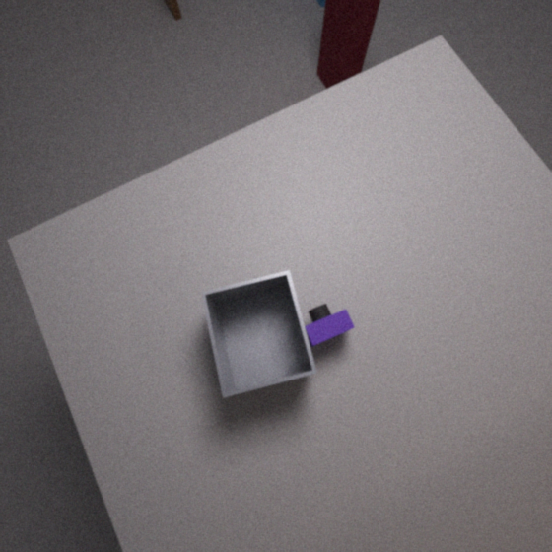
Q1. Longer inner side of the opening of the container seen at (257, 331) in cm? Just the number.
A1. 16.8

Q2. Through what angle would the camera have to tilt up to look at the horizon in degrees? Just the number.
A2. 76

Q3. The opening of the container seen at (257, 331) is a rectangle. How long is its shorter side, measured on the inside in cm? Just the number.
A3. 14.6

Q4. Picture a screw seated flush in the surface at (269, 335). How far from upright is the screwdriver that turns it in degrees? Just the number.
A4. 0

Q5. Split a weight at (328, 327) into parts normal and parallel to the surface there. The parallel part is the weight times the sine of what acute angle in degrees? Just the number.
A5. 0

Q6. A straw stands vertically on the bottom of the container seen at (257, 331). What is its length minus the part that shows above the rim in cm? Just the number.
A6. 12.6

